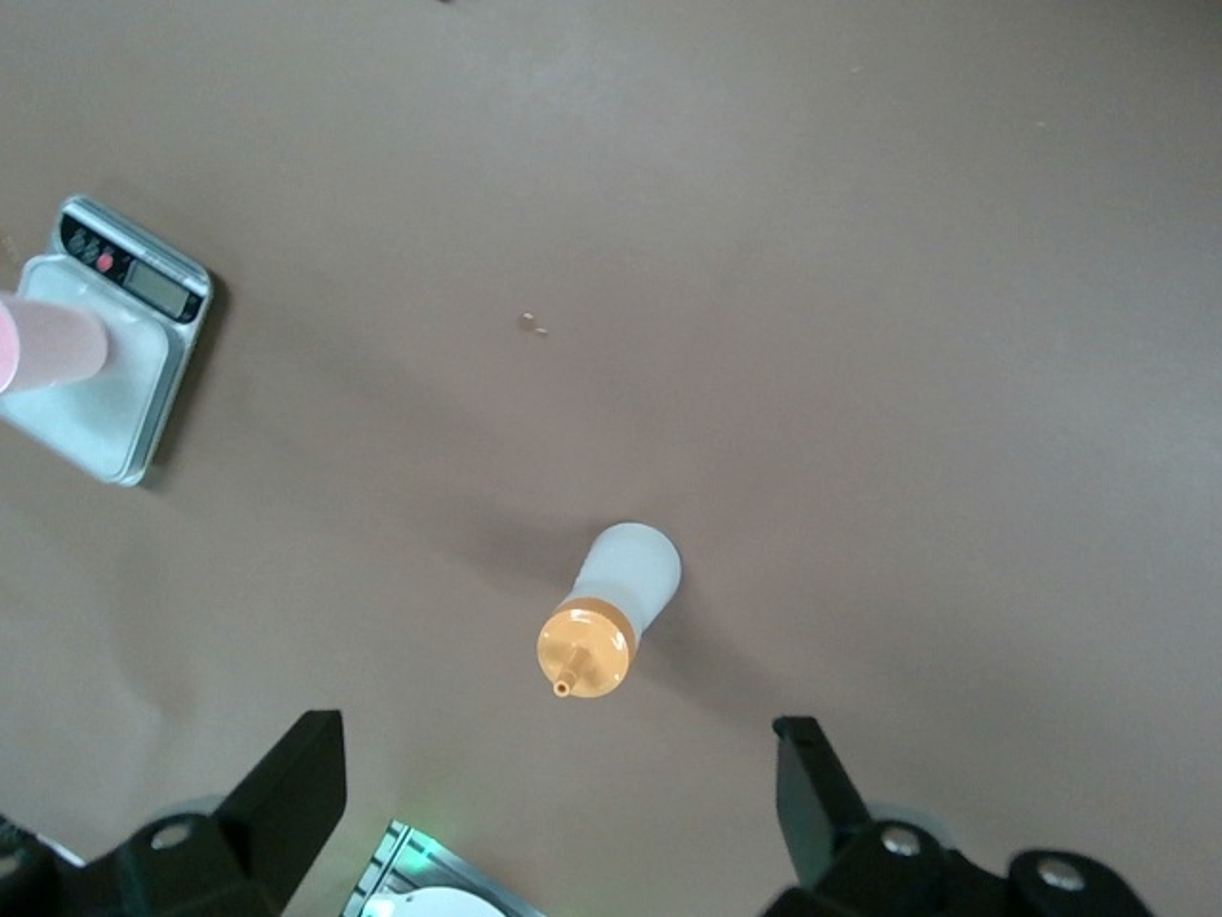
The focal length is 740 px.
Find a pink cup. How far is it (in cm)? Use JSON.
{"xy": [50, 344], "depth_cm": 52.5}
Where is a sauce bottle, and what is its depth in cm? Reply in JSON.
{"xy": [611, 608], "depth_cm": 42.2}
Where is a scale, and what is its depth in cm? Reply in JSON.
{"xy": [125, 365], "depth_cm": 58.3}
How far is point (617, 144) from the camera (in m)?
0.510
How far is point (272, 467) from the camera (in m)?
0.614
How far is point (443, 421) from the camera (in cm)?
57.4
